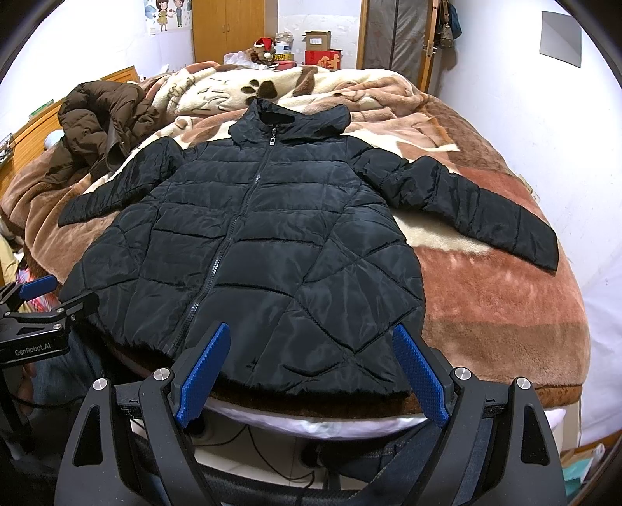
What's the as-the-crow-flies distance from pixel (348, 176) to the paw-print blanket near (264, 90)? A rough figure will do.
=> ~0.57 m
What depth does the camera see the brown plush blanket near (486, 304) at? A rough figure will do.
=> ~0.27 m
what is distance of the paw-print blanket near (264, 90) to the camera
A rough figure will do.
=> ~0.68 m
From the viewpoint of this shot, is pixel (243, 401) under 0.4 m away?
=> yes
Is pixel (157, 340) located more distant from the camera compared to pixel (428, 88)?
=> no
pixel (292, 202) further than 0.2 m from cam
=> yes
